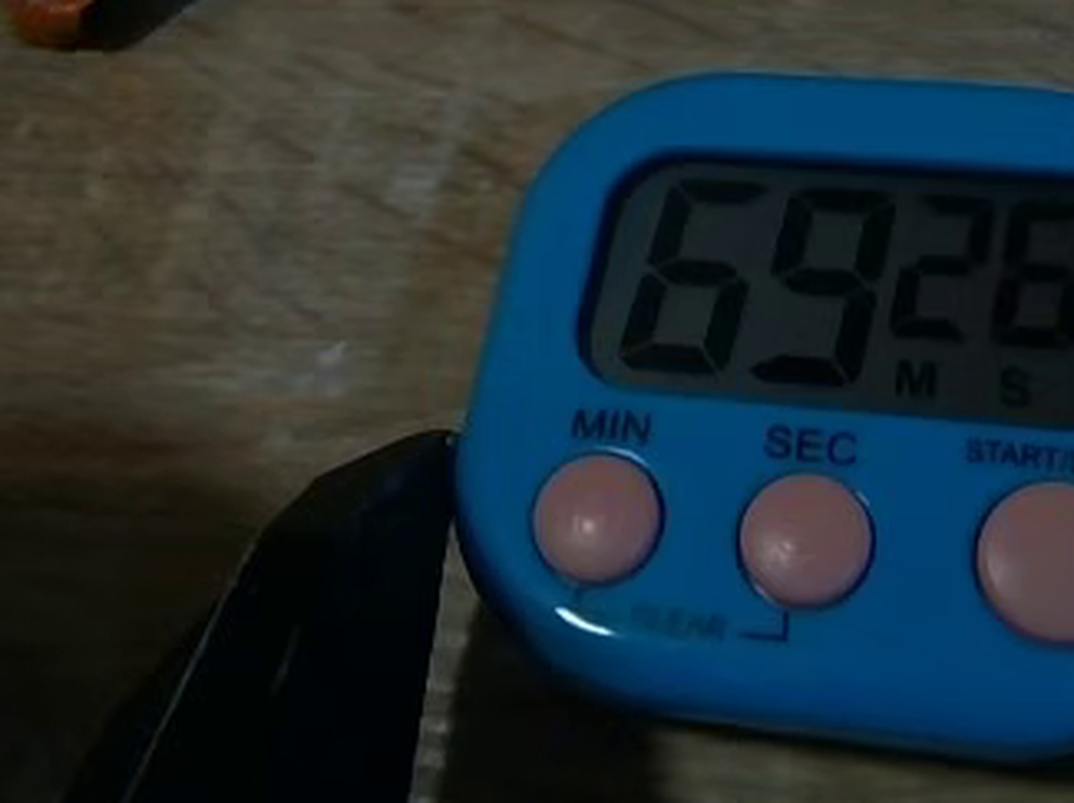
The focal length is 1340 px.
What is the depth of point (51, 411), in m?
0.146
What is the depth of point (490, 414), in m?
0.115
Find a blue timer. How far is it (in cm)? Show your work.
Location: (854, 404)
Opposite edges: (825, 733), (907, 81)
Size in pixels = sqrt((907 - 825)^2 + (733 - 81)^2) = 657 px
Physical size ≈ 5.8 cm
Depth = focal length * physical size / size in pixels = 1340 * 5.8 / 657 = 11.8 cm
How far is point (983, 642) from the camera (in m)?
0.100
